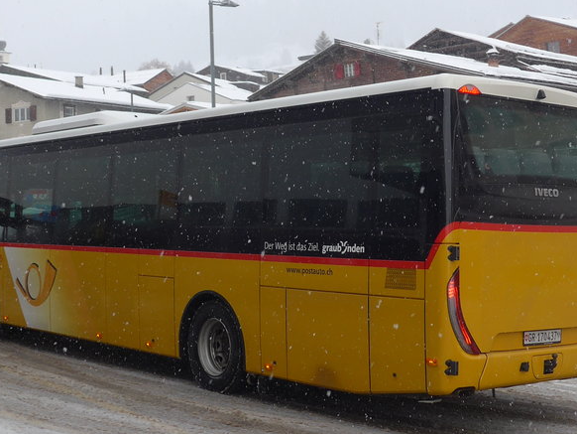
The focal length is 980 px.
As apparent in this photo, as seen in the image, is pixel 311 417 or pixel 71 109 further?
pixel 71 109

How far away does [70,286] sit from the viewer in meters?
12.4

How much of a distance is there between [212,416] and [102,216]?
373 cm

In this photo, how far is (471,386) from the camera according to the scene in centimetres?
768

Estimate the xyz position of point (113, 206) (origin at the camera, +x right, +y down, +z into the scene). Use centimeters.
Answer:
(-207, -13, 1162)

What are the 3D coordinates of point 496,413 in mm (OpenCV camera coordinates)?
(1904, 1792, 9071)

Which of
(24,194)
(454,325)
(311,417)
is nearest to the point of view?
(454,325)

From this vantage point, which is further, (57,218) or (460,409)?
(57,218)

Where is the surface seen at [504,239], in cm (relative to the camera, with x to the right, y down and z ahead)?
(173, 18, 786)

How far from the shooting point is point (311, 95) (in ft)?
30.2

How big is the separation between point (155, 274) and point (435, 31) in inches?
1895

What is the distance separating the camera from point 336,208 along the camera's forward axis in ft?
27.9

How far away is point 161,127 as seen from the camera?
1087cm

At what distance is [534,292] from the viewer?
8.09 metres

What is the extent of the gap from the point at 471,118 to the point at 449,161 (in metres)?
0.45

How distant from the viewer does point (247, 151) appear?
9516mm

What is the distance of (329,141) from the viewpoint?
8.61 meters

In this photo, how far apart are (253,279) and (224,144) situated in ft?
4.72

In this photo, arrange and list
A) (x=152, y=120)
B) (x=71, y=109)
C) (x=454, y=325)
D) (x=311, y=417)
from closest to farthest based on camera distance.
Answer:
(x=454, y=325) → (x=311, y=417) → (x=152, y=120) → (x=71, y=109)

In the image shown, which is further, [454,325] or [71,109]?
[71,109]

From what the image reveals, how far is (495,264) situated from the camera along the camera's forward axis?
780cm

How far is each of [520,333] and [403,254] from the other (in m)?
1.18

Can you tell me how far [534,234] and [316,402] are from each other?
288 cm
